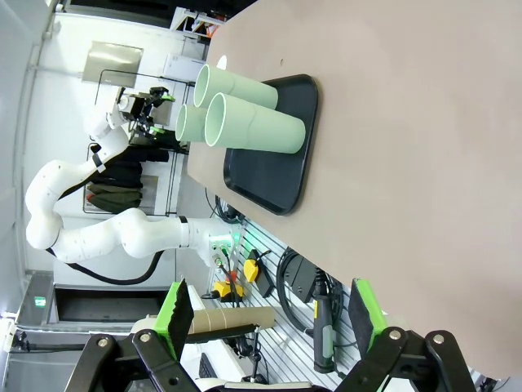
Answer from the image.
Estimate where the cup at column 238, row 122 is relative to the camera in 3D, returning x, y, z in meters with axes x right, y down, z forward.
[-0.035, -0.123, 0.432]
